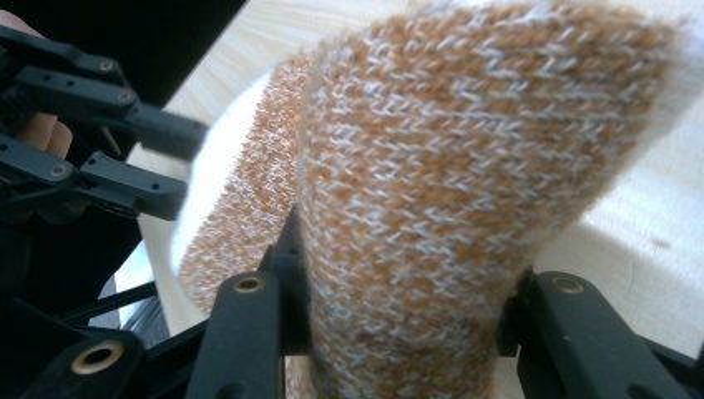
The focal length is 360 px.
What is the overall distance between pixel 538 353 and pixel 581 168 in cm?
3.7

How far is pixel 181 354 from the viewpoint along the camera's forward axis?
6.7 cm

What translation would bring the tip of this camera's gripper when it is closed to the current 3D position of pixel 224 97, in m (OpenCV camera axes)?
(-0.112, -0.093, 0.183)

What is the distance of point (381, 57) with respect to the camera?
2.41 inches

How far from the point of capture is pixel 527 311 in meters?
0.075

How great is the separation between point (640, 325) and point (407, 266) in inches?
3.30

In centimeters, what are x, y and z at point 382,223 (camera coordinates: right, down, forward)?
(0.6, 0.4, 6.4)

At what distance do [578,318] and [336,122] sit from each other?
5.6 cm

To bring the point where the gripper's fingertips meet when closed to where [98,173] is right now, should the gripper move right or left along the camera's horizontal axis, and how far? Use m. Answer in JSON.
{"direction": "left", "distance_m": 0.103}

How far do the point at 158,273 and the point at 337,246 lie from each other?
0.747 feet

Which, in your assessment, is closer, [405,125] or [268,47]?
[405,125]

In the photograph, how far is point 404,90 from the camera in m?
0.060

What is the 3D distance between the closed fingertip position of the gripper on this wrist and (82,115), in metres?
0.158

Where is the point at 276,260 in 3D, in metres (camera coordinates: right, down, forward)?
(-0.016, 0.013, 0.080)

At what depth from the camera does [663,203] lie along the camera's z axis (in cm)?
10.6

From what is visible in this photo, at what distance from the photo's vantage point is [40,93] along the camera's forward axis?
0.164 meters

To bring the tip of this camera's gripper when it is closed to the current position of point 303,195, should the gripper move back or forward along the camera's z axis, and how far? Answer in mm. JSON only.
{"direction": "back", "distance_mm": 35}

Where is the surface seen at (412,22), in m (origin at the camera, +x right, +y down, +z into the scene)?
(0.010, -0.029, 0.059)

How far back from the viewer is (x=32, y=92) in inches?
6.43

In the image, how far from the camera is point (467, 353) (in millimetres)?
70

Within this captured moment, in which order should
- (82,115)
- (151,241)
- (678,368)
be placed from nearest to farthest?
(678,368) < (82,115) < (151,241)

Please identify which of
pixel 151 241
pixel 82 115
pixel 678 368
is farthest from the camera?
pixel 151 241

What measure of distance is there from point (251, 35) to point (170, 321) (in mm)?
235

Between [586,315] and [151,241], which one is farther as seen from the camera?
[151,241]

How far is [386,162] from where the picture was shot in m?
0.063
